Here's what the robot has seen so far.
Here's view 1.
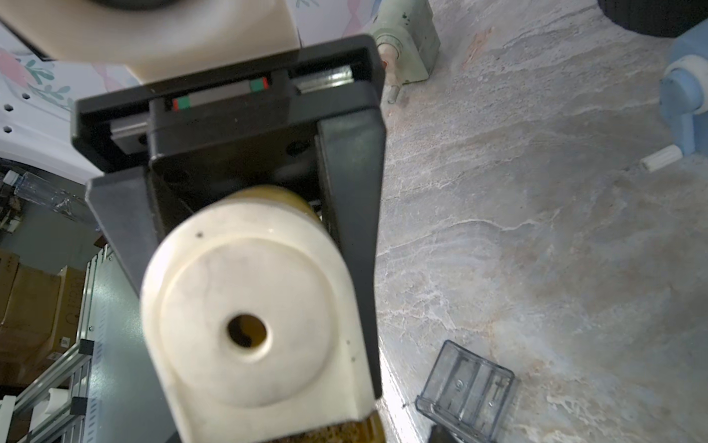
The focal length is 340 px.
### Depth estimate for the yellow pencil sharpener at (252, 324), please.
Approximately 67 mm.

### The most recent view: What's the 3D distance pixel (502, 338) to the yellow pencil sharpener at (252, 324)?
Approximately 272 mm.

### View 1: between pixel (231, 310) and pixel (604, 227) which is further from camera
Pixel (604, 227).

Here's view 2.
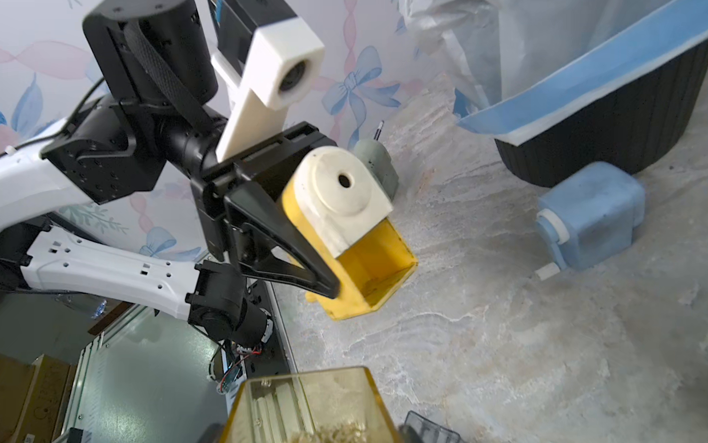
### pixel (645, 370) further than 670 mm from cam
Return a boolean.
False

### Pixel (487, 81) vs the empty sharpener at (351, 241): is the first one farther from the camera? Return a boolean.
True

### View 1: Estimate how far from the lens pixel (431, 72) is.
Approximately 452 mm.

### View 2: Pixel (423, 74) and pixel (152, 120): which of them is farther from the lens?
Pixel (423, 74).

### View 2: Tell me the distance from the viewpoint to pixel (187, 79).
Approximately 223 mm.

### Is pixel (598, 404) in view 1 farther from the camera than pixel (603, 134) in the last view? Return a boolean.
False

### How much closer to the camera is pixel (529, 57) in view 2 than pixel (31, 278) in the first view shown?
1562 mm.

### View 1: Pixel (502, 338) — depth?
Approximately 287 mm.

